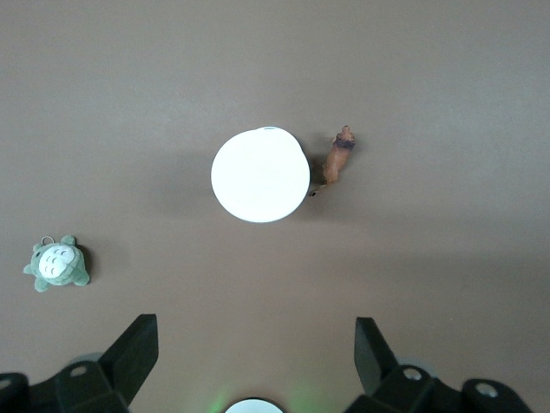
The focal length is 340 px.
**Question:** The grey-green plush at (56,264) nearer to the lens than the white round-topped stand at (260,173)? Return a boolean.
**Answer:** false

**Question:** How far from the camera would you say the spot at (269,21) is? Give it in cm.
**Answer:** 58.1 centimetres

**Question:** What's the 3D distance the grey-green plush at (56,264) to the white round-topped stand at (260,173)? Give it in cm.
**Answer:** 44.8 centimetres

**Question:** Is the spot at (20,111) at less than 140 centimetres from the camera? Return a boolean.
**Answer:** true

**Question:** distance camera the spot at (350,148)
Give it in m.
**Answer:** 0.537 metres

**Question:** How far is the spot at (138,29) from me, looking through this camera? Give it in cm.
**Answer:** 59.3 centimetres

